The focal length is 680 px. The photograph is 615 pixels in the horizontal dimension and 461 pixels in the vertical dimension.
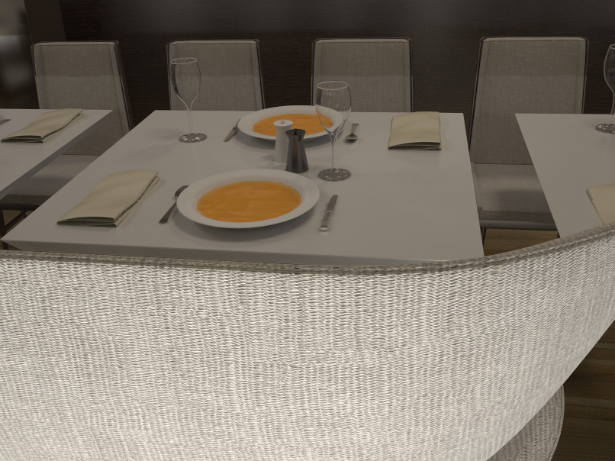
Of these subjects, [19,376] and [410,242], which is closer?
[19,376]

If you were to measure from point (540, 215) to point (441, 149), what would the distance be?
1.61 ft

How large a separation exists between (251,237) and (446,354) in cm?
80

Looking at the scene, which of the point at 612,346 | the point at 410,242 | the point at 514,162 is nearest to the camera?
the point at 410,242

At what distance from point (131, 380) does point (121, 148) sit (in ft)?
4.41

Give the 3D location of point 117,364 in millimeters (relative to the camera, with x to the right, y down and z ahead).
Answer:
(-194, 137, 689)

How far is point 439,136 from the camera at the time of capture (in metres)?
1.86

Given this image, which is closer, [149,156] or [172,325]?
[172,325]

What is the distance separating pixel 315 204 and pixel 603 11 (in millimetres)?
2392

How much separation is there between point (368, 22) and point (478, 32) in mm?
543

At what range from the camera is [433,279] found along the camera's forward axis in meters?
0.61

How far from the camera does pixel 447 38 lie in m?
3.39

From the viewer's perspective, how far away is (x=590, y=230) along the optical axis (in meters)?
0.68

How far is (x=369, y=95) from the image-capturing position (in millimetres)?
2491

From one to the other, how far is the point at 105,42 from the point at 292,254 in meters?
1.67

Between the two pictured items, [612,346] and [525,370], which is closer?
[525,370]

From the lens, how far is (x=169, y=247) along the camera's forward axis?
138cm

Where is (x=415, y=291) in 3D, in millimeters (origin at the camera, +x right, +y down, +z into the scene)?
(98, 55, 618)

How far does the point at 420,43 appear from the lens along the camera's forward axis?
343 centimetres

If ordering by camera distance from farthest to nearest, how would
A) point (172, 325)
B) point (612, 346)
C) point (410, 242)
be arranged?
point (612, 346)
point (410, 242)
point (172, 325)

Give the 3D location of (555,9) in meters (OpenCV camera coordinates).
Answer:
(1.19, -1.06, 3.25)

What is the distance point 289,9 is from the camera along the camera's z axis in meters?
3.45

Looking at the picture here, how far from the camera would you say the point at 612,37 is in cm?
327
